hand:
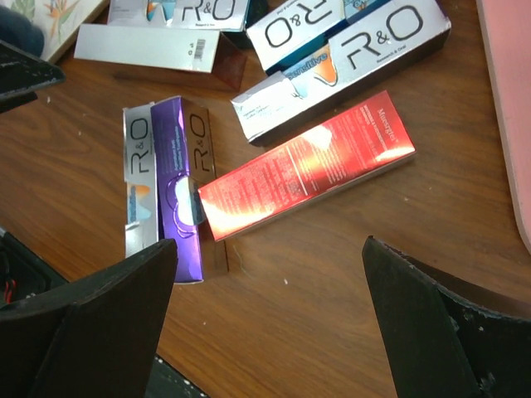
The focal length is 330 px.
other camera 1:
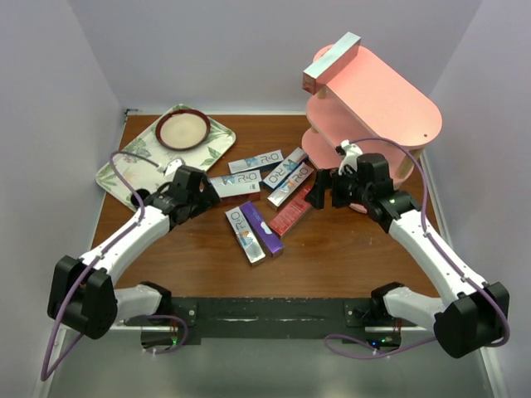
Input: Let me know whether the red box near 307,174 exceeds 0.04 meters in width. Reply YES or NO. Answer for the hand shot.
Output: YES
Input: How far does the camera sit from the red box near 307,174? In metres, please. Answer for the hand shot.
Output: around 0.282 meters
